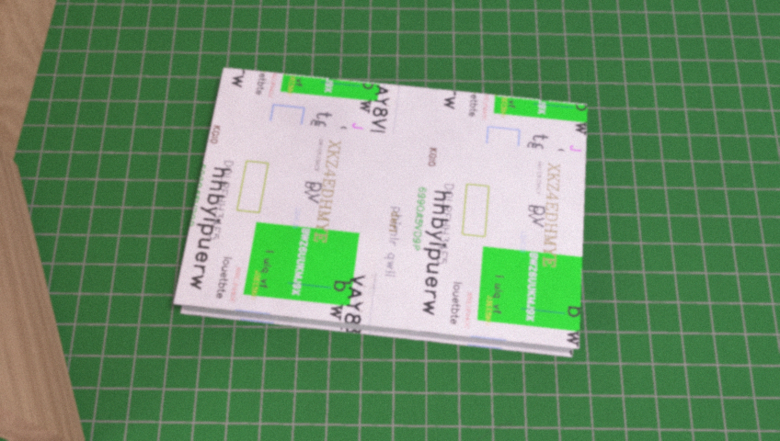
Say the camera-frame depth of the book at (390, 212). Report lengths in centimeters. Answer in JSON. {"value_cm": 44.8}
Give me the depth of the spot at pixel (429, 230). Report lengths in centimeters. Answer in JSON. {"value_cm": 44.4}
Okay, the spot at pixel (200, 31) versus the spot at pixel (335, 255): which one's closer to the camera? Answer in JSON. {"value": "spot at pixel (335, 255)"}
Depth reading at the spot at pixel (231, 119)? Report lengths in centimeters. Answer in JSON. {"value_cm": 46.7}
